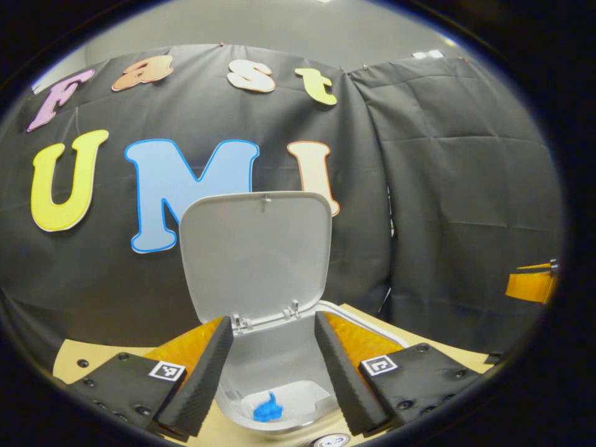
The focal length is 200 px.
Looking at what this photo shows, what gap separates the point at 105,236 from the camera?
0.345 metres

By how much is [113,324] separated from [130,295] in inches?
6.15

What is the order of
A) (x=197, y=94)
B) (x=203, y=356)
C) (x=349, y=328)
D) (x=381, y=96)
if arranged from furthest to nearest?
(x=381, y=96) > (x=197, y=94) > (x=349, y=328) > (x=203, y=356)

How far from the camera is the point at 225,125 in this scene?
52.2cm

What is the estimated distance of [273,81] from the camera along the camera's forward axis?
23.00 inches

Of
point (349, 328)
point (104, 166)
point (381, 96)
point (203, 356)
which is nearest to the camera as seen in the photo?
point (203, 356)

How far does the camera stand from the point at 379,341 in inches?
3.50

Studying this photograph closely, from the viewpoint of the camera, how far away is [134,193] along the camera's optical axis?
1.290ft

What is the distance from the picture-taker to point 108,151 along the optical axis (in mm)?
336

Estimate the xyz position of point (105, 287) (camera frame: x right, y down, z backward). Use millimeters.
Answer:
(-533, 207, -331)

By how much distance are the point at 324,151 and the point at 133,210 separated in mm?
644

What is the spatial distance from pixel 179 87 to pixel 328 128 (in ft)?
1.866

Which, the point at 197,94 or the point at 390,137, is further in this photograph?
the point at 390,137

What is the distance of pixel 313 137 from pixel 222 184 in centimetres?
38.2

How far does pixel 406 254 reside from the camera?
60.4 cm

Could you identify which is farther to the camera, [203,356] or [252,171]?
[252,171]

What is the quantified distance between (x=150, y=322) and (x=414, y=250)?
34.61 inches

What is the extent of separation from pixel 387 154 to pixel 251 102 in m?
0.523

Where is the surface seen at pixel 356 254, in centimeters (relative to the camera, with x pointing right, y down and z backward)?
(20.5, 11.9, -66.5)

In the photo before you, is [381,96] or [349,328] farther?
[381,96]

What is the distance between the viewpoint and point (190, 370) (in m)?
0.056

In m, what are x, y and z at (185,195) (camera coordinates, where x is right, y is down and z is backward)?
(-0.299, -0.088, -0.467)

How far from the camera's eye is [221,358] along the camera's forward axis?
9.1cm
